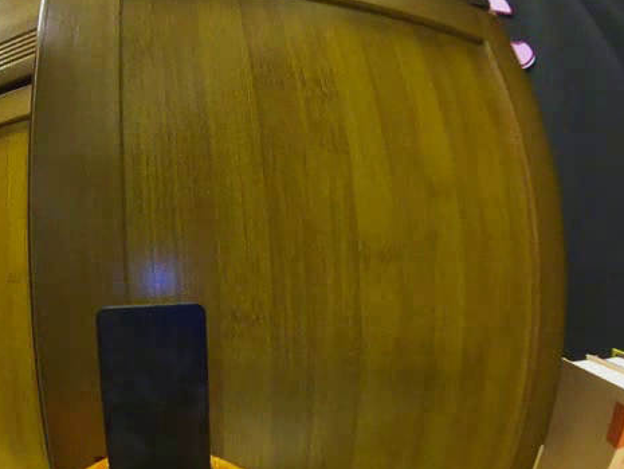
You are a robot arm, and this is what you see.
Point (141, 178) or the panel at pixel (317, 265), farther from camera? the panel at pixel (317, 265)
